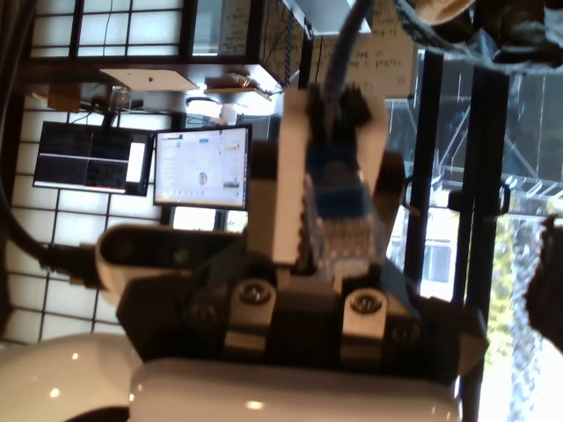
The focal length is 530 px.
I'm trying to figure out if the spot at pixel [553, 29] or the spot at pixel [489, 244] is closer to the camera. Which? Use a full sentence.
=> The spot at pixel [553, 29] and the spot at pixel [489, 244] differ in depth, and the closer of them is the spot at pixel [553, 29].
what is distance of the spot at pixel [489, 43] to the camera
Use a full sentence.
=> The distance between the lens and the spot at pixel [489, 43] is 170 centimetres.
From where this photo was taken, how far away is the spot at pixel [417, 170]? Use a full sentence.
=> The distance from the camera to the spot at pixel [417, 170] is 242 centimetres.
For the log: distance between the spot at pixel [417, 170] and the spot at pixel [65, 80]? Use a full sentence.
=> From the spot at pixel [417, 170] to the spot at pixel [65, 80] it is 151 centimetres.
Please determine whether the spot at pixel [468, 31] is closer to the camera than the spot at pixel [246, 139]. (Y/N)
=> Y
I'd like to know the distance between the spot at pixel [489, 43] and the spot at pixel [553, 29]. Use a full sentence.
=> Taking depth into account, the spot at pixel [489, 43] and the spot at pixel [553, 29] are 19 centimetres apart.
